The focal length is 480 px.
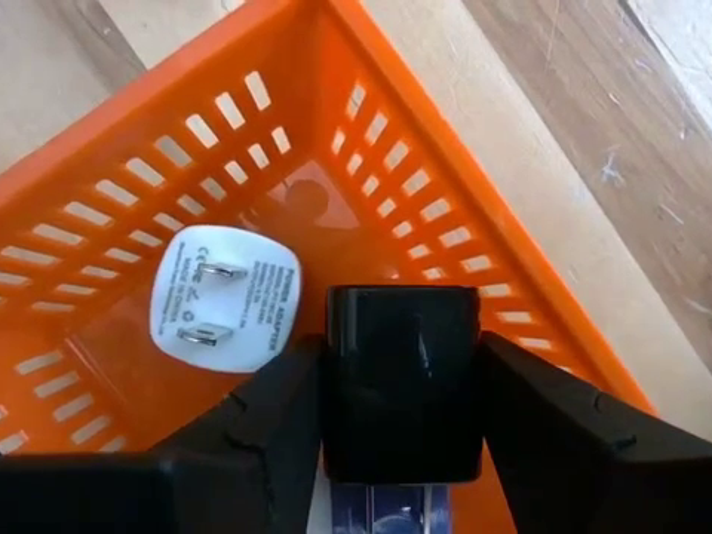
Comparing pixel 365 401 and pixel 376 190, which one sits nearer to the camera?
pixel 365 401

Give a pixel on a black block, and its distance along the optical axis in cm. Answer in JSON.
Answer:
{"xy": [405, 370], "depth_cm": 9.4}

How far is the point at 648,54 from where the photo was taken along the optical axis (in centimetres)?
14.9

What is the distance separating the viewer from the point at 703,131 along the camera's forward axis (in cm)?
15.0

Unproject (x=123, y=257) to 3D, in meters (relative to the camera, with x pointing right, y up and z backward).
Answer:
(-0.062, 0.003, -0.128)

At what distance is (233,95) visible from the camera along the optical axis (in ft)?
0.31

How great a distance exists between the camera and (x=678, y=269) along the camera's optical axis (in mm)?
149

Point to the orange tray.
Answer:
(100,223)

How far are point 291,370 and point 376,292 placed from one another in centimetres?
2.2

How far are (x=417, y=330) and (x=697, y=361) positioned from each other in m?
0.11

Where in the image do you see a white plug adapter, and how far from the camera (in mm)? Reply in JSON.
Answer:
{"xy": [226, 303], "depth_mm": 102}

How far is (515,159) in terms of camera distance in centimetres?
14.7

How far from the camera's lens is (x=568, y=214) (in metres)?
0.15

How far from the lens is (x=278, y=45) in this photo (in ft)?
0.29

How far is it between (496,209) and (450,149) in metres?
0.01

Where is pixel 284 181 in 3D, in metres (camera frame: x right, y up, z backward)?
(-0.021, 0.024, -0.138)

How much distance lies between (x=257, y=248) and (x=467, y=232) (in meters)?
0.04

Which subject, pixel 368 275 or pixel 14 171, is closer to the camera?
pixel 14 171

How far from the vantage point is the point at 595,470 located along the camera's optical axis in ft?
0.20

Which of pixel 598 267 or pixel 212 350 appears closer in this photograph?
pixel 212 350
